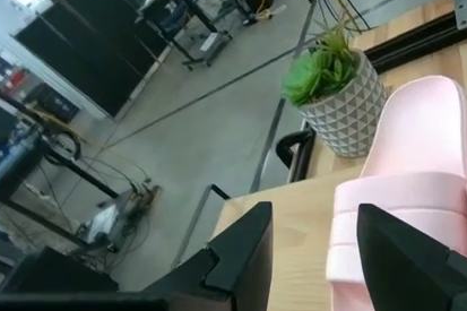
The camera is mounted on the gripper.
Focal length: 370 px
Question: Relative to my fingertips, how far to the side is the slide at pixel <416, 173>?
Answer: Right by 70 millimeters.

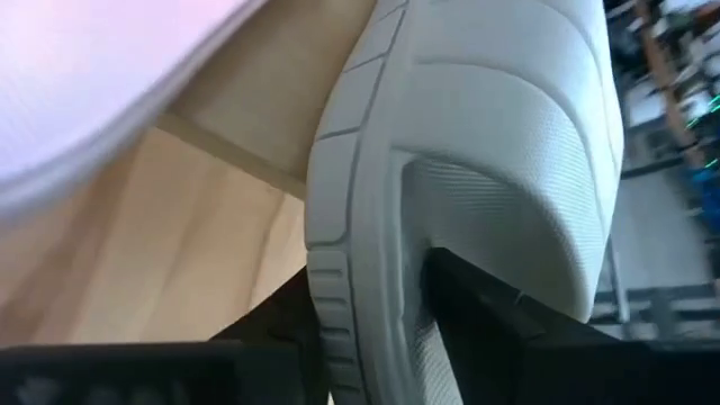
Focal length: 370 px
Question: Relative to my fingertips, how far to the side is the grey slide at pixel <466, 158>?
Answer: Right by 14 millimeters.

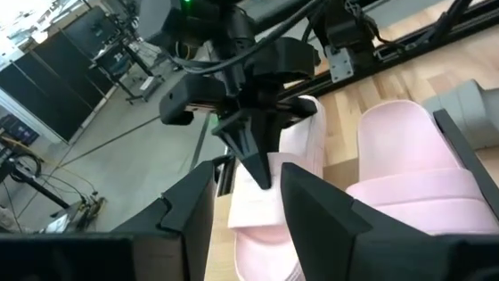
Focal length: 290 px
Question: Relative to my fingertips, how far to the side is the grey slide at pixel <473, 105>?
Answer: Right by 336 millimeters.

